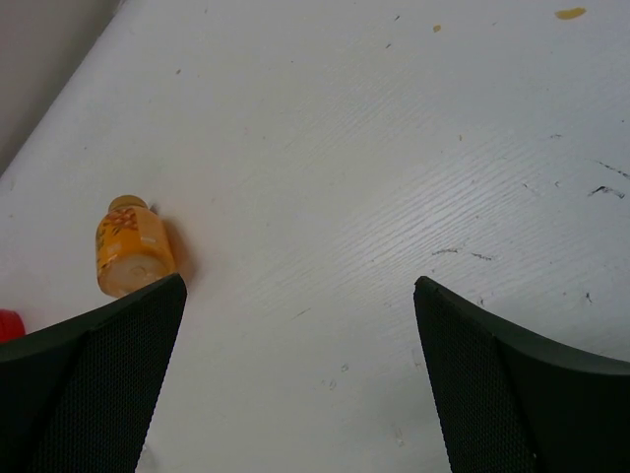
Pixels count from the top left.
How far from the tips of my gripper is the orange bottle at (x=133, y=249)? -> 0.231 m.
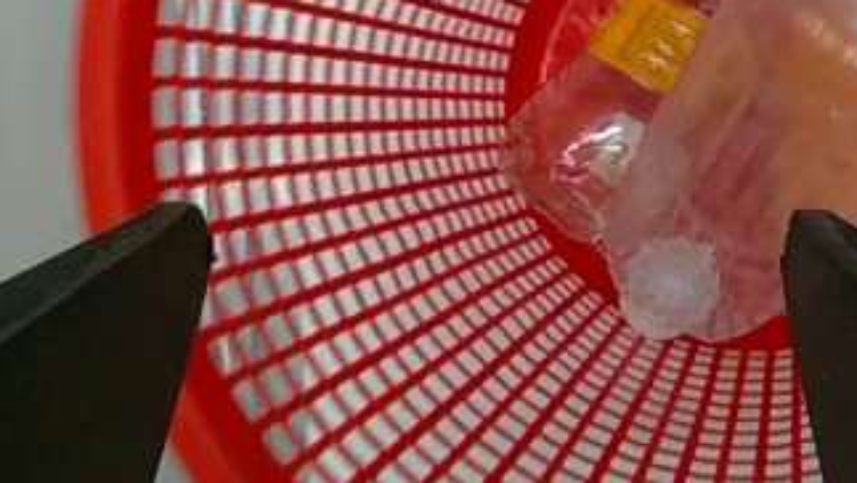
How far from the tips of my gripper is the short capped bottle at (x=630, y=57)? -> 0.224 m.
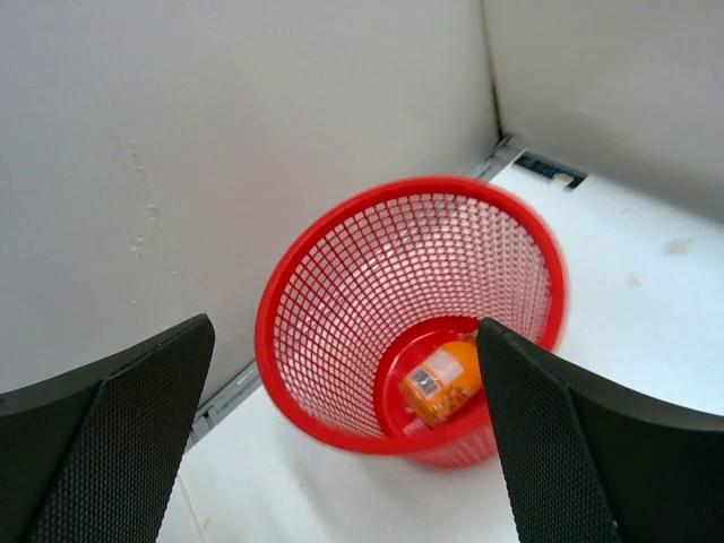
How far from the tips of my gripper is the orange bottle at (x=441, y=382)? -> 0.337 m.
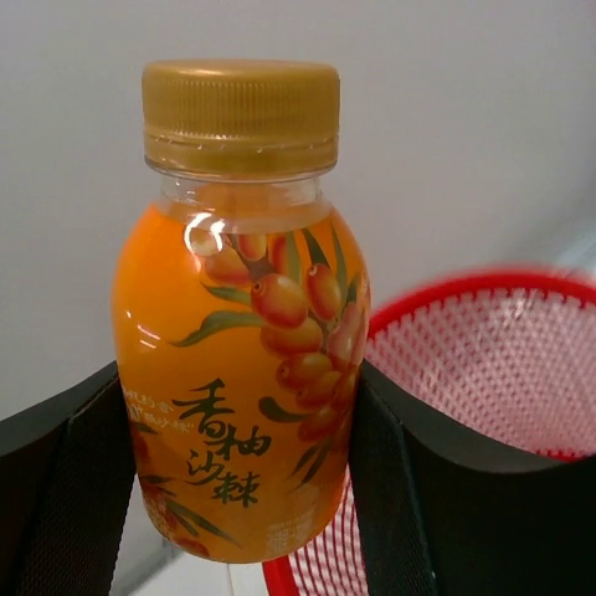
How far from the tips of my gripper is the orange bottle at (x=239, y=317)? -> 0.062 m.
